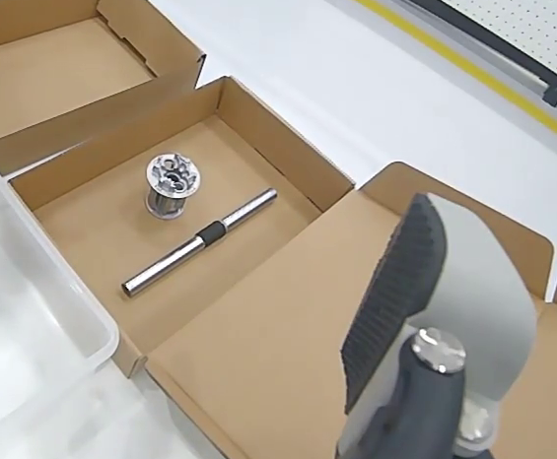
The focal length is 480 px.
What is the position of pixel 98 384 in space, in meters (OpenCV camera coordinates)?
(-0.156, 0.136, 0.407)

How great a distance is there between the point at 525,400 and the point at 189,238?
322mm

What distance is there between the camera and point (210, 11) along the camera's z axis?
141.9cm

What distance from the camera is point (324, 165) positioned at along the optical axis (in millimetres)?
579

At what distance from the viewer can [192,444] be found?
1.360ft

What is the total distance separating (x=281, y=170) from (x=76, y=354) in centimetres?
32.2

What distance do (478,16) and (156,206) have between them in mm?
1805

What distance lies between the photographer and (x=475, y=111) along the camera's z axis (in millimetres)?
1637

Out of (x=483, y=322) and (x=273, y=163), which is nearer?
(x=483, y=322)

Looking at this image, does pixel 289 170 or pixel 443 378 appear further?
pixel 289 170

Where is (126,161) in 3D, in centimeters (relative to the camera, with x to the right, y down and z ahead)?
(-18.0, -7.7, 54.1)

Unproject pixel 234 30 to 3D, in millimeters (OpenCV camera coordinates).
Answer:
(-135, -607, 1409)

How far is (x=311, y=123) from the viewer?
1.291 m

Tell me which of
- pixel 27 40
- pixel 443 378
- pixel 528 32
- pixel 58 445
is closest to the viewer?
pixel 443 378

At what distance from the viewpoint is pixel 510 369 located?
0.090 metres

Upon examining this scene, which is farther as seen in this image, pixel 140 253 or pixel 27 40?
pixel 27 40

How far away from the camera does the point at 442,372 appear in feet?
0.270

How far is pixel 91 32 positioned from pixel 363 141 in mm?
865

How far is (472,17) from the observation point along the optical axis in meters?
1.873

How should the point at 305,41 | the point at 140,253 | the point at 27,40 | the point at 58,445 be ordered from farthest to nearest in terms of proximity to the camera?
1. the point at 305,41
2. the point at 27,40
3. the point at 140,253
4. the point at 58,445

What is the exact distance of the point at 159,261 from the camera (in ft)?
1.562

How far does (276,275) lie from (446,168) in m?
1.076

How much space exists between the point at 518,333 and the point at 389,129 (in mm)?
1380
